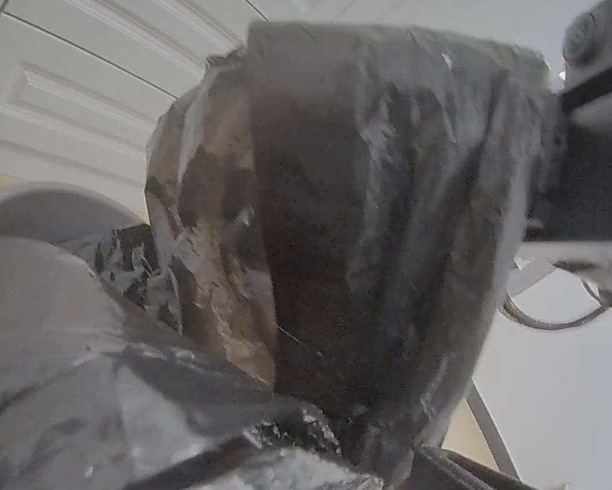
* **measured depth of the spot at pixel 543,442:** 1809mm
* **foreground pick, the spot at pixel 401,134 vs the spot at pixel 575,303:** The spot at pixel 401,134
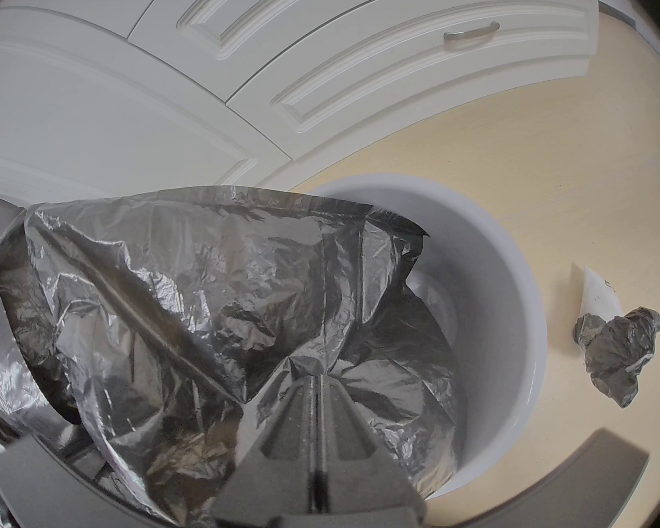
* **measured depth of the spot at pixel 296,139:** 363mm
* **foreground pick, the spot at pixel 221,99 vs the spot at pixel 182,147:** The spot at pixel 221,99
